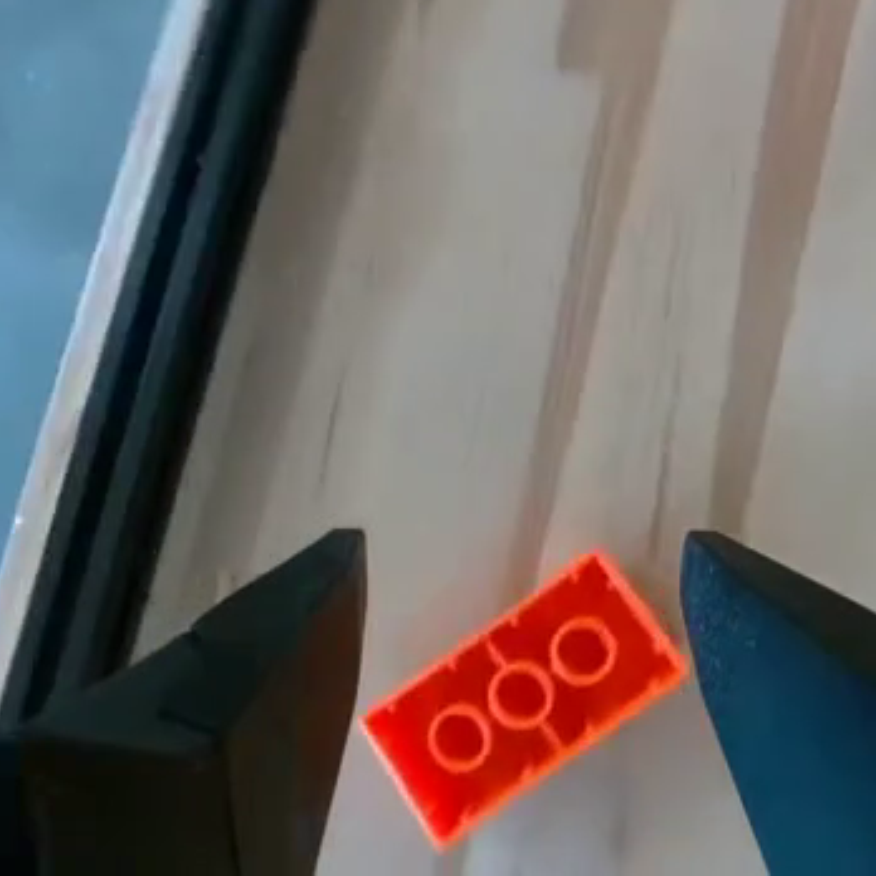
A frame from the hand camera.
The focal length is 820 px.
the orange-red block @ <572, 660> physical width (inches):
1.2
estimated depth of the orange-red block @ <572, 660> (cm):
17.0
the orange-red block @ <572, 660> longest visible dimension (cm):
6.4
